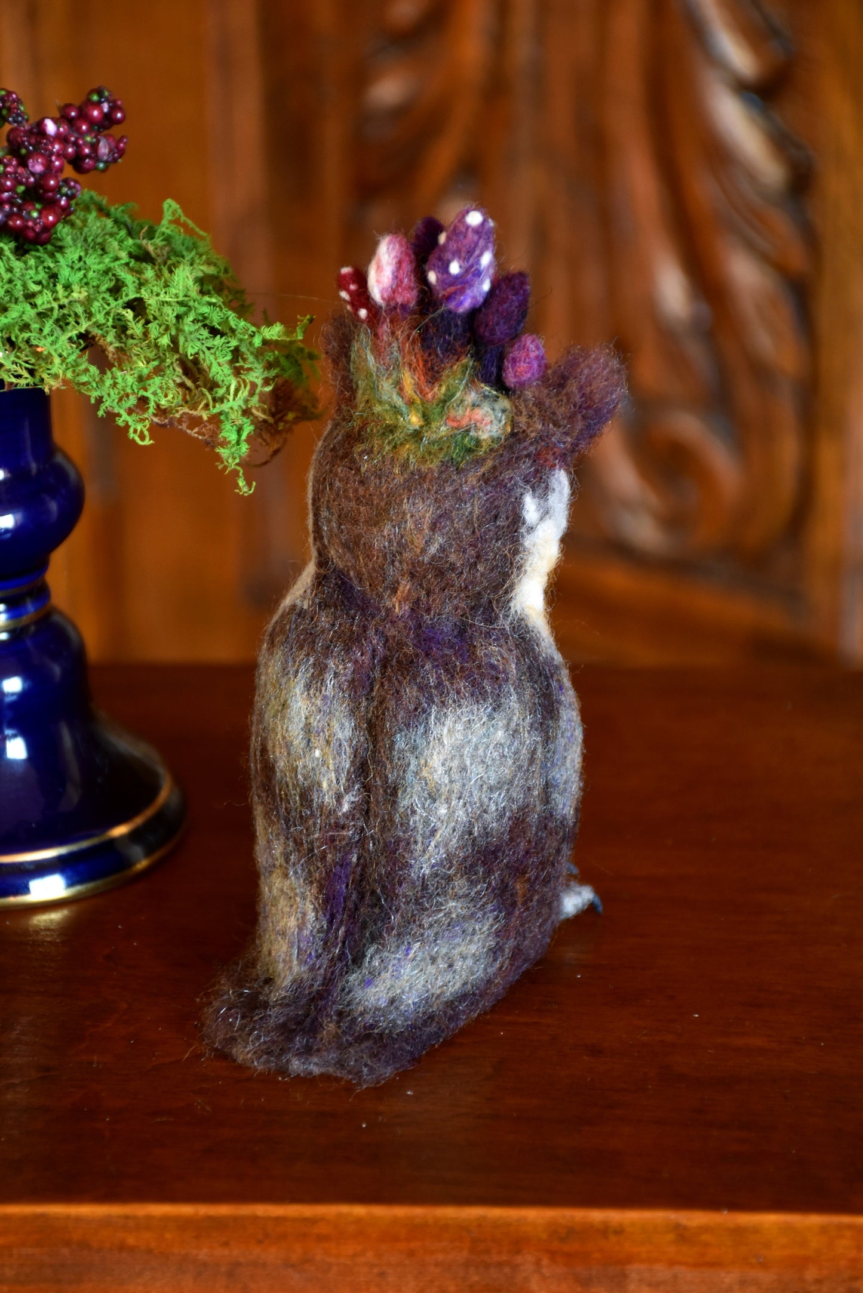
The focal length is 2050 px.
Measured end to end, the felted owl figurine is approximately 20 centimetres.
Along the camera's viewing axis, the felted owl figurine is 46 centimetres out.
